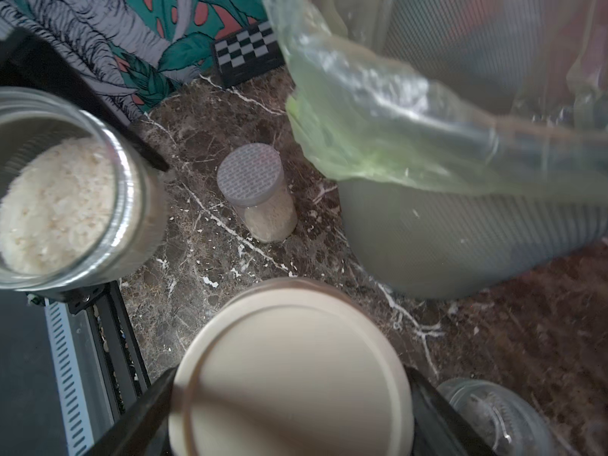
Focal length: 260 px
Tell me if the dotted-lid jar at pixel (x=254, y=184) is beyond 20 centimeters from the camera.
yes
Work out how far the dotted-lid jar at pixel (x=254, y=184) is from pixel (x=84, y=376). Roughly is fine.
around 38 centimeters
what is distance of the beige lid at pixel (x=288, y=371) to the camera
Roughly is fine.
around 8 centimeters
